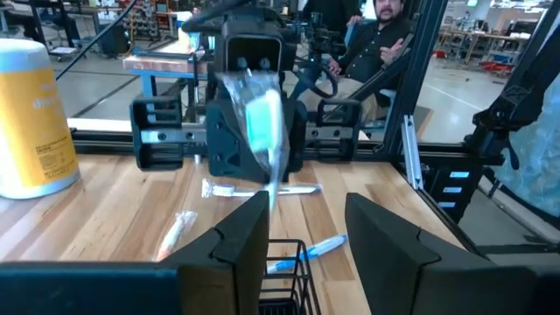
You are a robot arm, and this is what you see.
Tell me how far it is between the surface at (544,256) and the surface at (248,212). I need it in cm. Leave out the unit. 218.8
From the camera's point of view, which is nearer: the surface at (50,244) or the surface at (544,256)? surface at (50,244)
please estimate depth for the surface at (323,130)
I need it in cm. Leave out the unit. 24.5
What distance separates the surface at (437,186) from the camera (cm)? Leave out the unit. 66.0
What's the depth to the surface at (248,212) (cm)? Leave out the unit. 8.6
